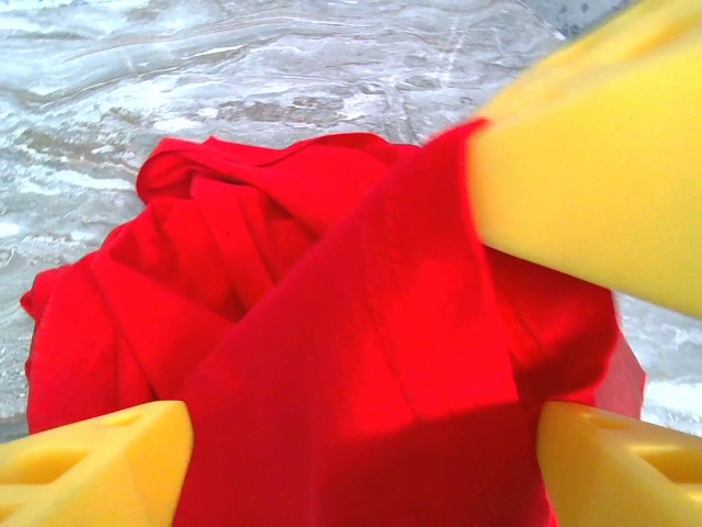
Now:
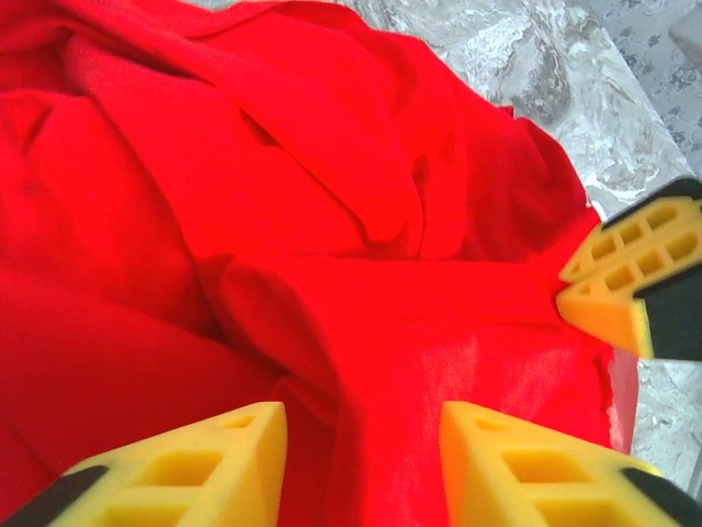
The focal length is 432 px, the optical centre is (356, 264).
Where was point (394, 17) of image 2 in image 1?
[418, 133]
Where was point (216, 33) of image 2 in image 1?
[276, 161]
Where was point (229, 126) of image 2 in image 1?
[261, 207]
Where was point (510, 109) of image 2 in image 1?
hidden
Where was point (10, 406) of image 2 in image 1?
[126, 334]
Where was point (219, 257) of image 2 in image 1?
[244, 277]
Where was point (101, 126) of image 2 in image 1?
[195, 213]
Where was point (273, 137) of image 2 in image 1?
[290, 213]
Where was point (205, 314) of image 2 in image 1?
[236, 312]
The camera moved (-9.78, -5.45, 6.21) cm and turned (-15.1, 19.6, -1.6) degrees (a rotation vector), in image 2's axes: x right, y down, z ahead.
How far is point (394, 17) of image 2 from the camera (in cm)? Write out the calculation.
In image 1: (418, 133)
Lens distortion: small
Without the rotation = (418, 133) rotated by (15.1, -19.6, 1.6) degrees = (272, -9)
Shift in x = 272 - 394 = -122 px
Pixels from centre = 272 - 356 = -84 px
Depth = (focal length * move right - pixels from centre * move ahead) / shift = (432 * (-9.78) - (-84) * 6.21) / (-122) = (-4224.96 - (-521.64)) / (-122) = -3703.32 / (-122) = 30.4 cm
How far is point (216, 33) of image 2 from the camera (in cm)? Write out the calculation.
In image 1: (276, 161)
Lens distortion: small
Without the rotation = (276, 161) rotated by (15.1, -19.6, 1.6) degrees = (89, -4)
Shift in x = 89 - 216 = -127 px
Pixels from centre = 89 - 356 = -267 px
Depth = (focal length * move right - pixels from centre * move ahead) / shift = (432 * (-9.78) - (-267) * 6.21) / (-127) = (-4224.96 - (-1658.07)) / (-127) = -2566.89 / (-127) = 20.2 cm
